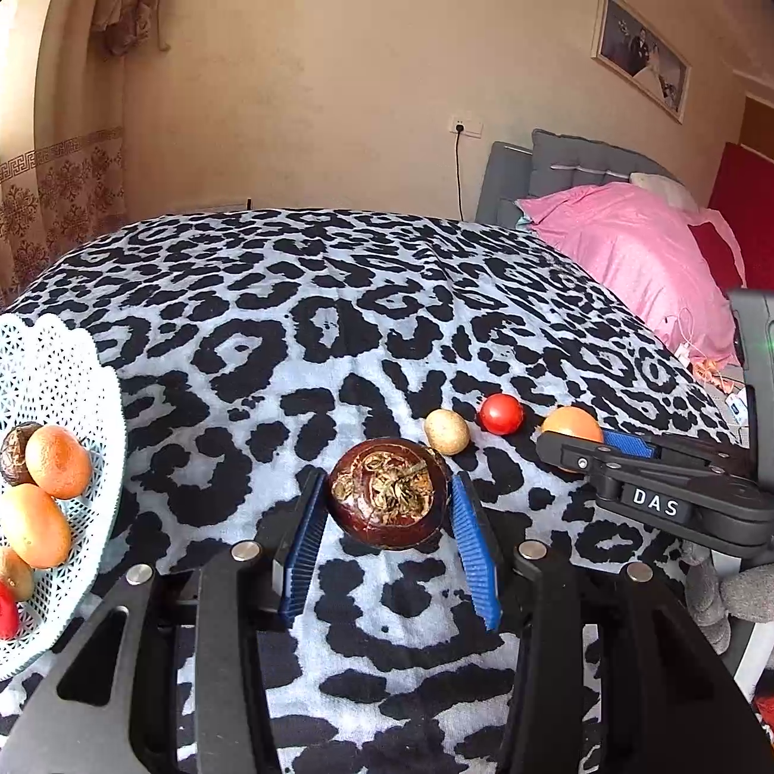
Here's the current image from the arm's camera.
The pink pillow at pixel (620, 232) sits toward which compass direction, east or west, if this photo was taken with the camera level and looking north?
1. east
2. west
Answer: 1
Starting at the middle of the photo, does the path to the pink pillow at pixel (620, 232) head away from or towards the left border?
1. away from
2. towards
Answer: 1
